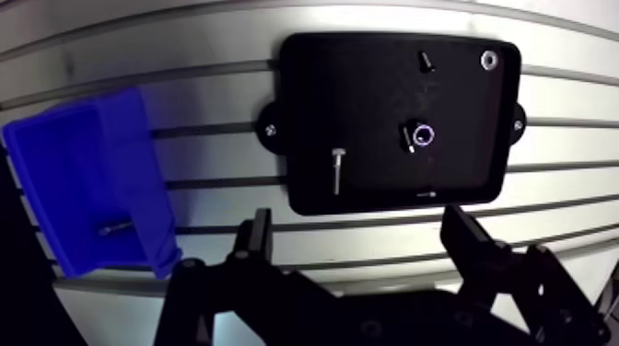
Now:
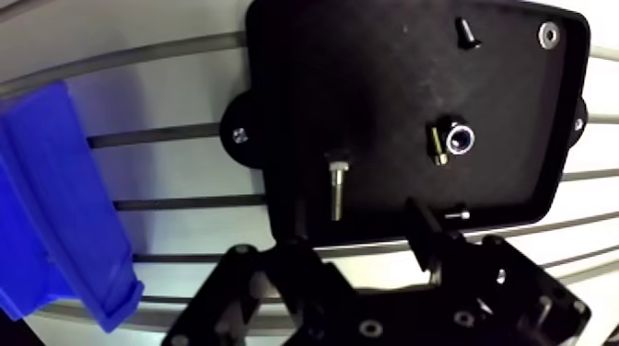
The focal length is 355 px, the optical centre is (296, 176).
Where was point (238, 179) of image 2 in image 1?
[266, 164]
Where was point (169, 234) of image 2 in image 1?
[207, 209]
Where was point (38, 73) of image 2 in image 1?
[113, 79]
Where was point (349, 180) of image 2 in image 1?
[345, 165]
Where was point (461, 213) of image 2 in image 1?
[429, 193]
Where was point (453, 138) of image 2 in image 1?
[418, 134]
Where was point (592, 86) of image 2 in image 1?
[531, 96]
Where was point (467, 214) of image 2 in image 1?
[434, 194]
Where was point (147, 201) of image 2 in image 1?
[194, 182]
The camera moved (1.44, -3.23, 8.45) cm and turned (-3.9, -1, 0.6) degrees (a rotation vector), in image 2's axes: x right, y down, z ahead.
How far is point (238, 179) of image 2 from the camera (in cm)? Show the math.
In image 1: (266, 164)
Lens distortion: small
Without the rotation = (266, 164) rotated by (3.9, 1, -0.6) degrees = (272, 140)
Shift in y = 140 - 179 = -39 px
Pixels from centre = 140 - 176 = -36 px
Depth = (focal length · move down - pixels from centre · move ahead) / shift = (355 · (-3.23) - (-36) · 8.45) / (-39) = (-1146.65 - (-304.2)) / (-39) = -842.45 / (-39) = 21.6 cm
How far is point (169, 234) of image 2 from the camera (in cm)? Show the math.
In image 1: (207, 209)
Lens distortion: too large to triangulate
Depth by eye ≈ 23.9 cm
